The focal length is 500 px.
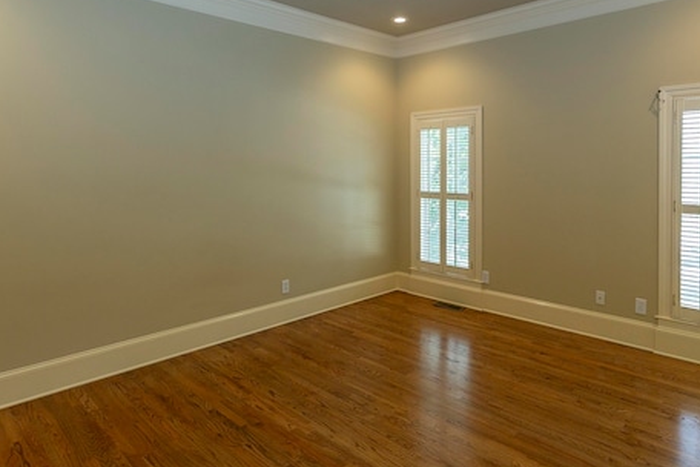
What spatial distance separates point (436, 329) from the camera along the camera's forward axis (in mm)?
4620

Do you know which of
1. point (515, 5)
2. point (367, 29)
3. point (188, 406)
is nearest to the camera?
point (188, 406)

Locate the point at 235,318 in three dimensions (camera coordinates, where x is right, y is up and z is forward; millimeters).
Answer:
(-1027, -772, 4500)

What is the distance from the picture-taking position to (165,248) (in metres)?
4.03

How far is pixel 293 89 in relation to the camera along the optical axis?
191 inches

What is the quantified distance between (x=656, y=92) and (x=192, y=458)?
13.7 ft

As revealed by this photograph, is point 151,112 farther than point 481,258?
No

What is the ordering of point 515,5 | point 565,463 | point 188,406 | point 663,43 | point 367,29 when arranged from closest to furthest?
1. point 565,463
2. point 188,406
3. point 663,43
4. point 515,5
5. point 367,29

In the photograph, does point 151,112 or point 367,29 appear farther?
point 367,29

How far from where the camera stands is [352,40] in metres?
5.33

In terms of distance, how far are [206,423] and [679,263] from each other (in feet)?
12.0

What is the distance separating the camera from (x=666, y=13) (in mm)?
3822

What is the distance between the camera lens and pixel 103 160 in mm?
3669

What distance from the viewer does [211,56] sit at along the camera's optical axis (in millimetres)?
4226

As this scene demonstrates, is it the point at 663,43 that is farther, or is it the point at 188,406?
the point at 663,43

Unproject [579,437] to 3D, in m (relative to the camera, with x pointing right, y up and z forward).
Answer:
(1.30, -1.15, 2.73)

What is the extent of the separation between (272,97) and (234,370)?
8.10 ft

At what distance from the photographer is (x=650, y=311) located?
3.99 metres

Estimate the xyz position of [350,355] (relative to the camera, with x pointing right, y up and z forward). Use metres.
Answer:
(0.01, -1.00, 4.03)

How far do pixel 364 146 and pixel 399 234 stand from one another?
1.14 metres

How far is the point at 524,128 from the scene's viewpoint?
187 inches

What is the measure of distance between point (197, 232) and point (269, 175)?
89 centimetres

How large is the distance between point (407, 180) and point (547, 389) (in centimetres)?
310
